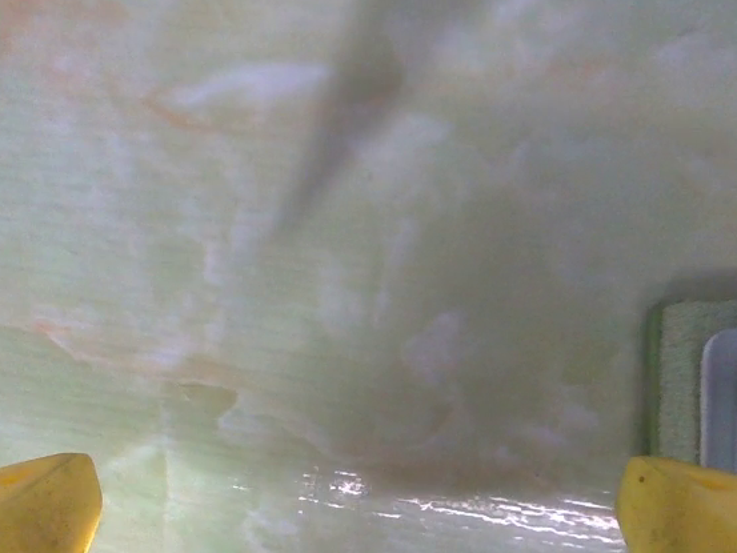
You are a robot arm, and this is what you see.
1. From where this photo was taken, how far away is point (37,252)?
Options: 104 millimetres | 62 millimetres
104 millimetres
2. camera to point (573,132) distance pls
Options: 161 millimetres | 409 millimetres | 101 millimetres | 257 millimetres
101 millimetres
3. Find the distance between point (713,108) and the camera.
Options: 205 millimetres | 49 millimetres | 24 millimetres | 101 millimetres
101 millimetres
